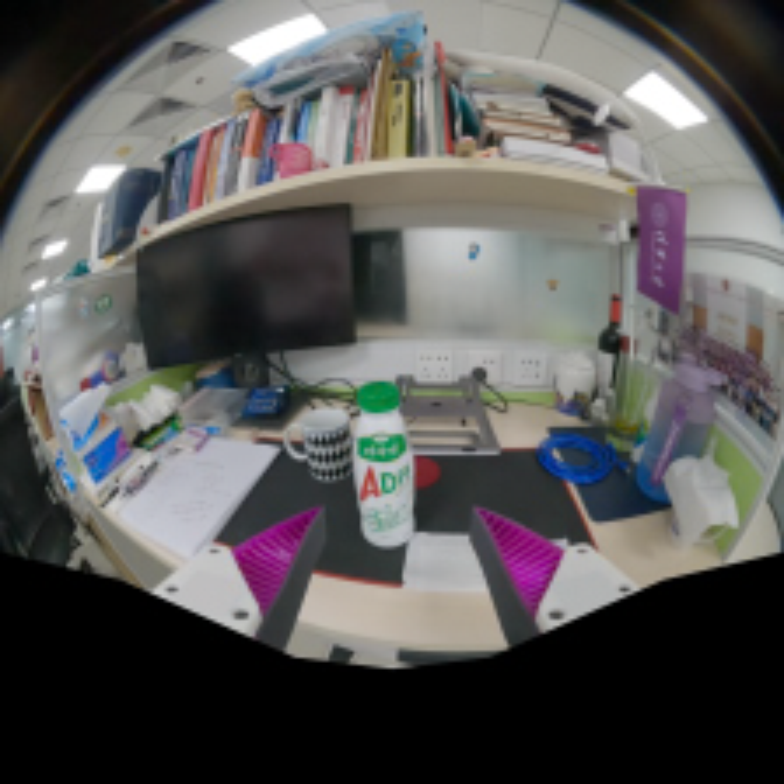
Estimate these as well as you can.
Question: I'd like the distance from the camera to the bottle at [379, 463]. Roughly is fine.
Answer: around 29 centimetres

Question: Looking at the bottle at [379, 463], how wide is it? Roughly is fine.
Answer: around 6 centimetres

